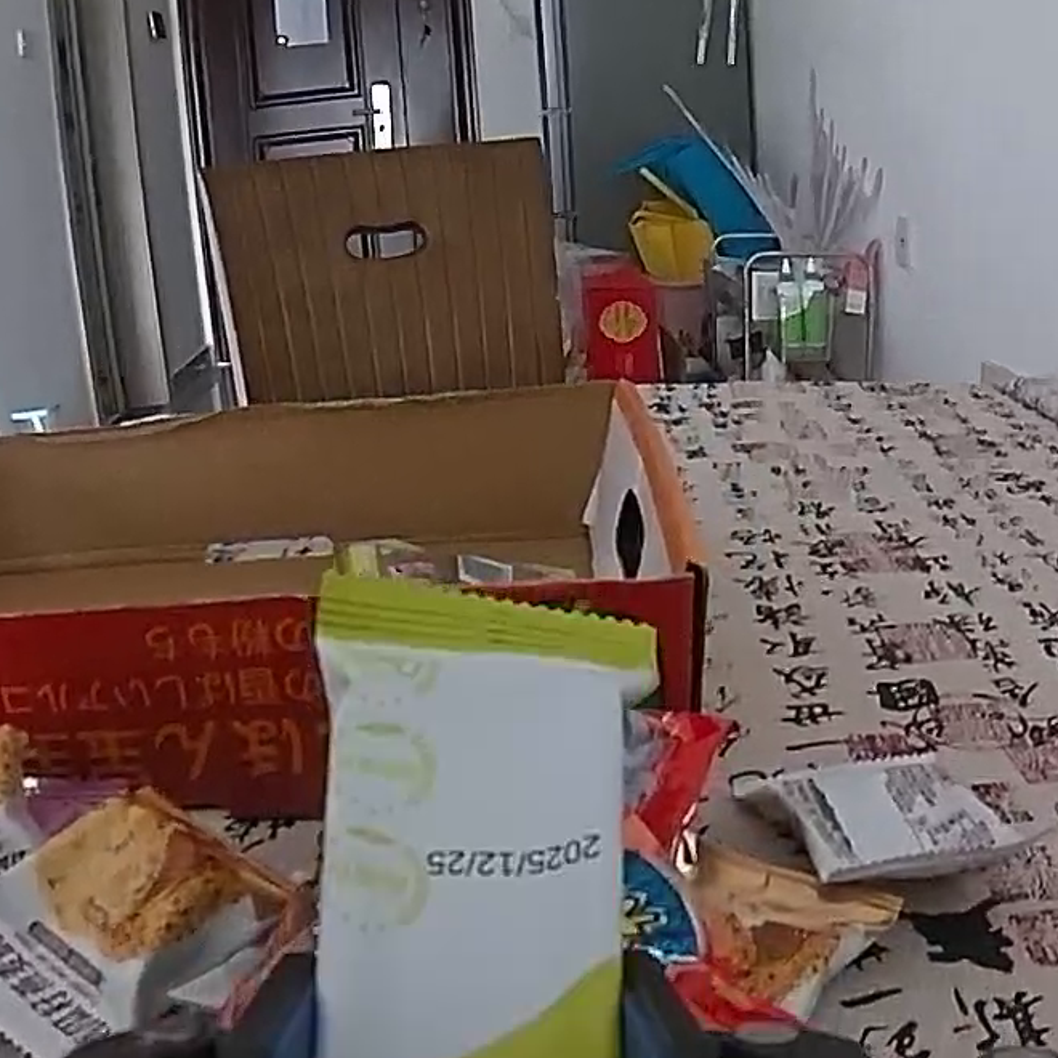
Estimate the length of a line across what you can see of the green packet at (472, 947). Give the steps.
Physical span ~ 3.3 cm
Edge pixels: (319, 941), (620, 954)
Apparent span = sqrt((620 - 319)**2 + (954 - 941)**2) = 301 px
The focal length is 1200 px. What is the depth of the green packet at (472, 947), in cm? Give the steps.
Distance = focal length * physical span / apparent span = 1200 * 3.3 / 301 = 13.2 cm
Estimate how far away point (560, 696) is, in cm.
15.3
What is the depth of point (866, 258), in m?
2.045
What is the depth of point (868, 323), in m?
2.078
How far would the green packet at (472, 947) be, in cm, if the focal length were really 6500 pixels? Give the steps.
Distance = focal length * physical span / apparent span = 6500 * 3.3 / 301 = 71.3 cm
